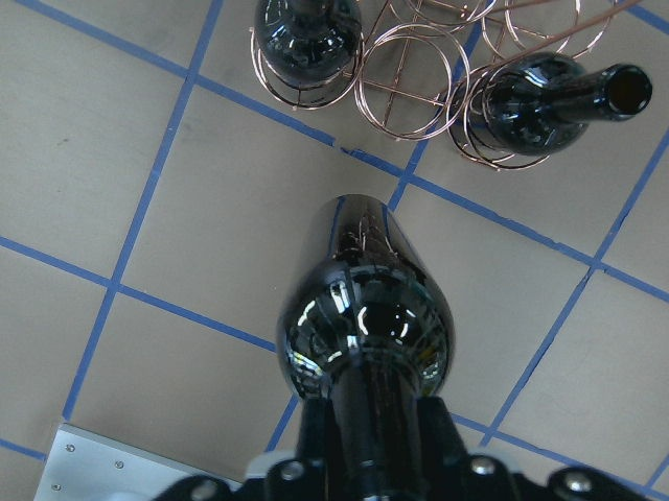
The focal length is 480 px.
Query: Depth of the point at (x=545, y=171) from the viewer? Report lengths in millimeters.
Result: 510 mm
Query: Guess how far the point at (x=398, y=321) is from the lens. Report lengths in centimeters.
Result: 18.1 cm
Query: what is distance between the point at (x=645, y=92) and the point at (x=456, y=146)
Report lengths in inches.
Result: 10.1 in
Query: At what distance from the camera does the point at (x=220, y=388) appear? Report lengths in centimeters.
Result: 56.6 cm
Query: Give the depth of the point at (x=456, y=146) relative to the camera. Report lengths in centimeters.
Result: 49.9 cm
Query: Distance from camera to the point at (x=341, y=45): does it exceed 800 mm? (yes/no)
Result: no
